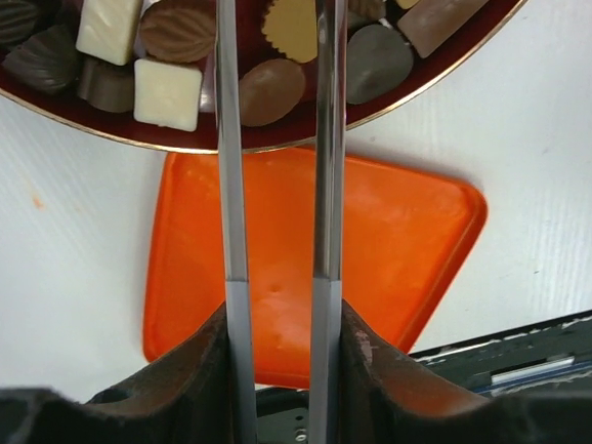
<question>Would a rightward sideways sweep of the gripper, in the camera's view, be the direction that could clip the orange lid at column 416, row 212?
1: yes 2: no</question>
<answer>1</answer>
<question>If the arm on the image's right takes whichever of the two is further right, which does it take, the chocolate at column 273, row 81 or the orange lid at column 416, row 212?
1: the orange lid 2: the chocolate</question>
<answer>1</answer>
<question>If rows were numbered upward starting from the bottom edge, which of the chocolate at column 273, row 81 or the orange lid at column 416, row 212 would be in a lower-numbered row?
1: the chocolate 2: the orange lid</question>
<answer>2</answer>
